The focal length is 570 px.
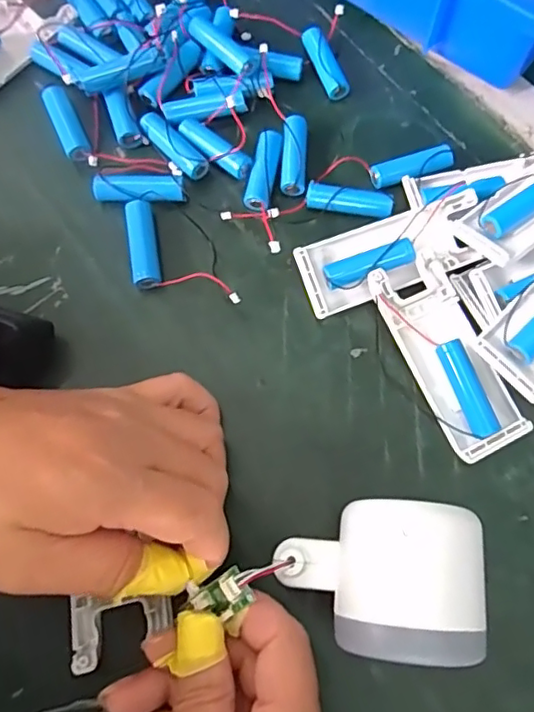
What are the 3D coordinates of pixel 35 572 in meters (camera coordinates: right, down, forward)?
(-0.077, 0.071, 0.215)

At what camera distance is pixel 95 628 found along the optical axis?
26.2cm

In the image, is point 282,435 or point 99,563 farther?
point 282,435

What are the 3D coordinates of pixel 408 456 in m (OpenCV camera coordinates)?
(0.072, 0.047, 0.283)

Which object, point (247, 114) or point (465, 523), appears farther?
point (247, 114)

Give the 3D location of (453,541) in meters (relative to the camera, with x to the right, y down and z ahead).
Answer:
(0.072, 0.068, 0.218)

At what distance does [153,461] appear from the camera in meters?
0.230

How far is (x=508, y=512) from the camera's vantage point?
0.276m

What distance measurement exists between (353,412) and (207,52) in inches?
9.34

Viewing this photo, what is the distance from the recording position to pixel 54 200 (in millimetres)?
332

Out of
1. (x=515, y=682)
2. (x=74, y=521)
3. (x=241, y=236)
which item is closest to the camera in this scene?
(x=74, y=521)

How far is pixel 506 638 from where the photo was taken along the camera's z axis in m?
0.261

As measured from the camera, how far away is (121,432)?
9.07 inches

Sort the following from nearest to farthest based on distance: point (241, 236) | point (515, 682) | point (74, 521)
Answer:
point (74, 521) → point (515, 682) → point (241, 236)

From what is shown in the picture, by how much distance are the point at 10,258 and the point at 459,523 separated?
262 millimetres

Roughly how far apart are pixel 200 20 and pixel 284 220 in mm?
146

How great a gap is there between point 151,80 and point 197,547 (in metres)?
0.264

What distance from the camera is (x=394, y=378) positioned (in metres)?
0.297

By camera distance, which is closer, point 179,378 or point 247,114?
point 179,378

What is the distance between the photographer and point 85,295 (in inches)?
12.39

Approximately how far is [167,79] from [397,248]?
6.99 inches

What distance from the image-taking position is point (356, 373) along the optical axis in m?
0.299

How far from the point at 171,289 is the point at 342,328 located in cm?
9.4
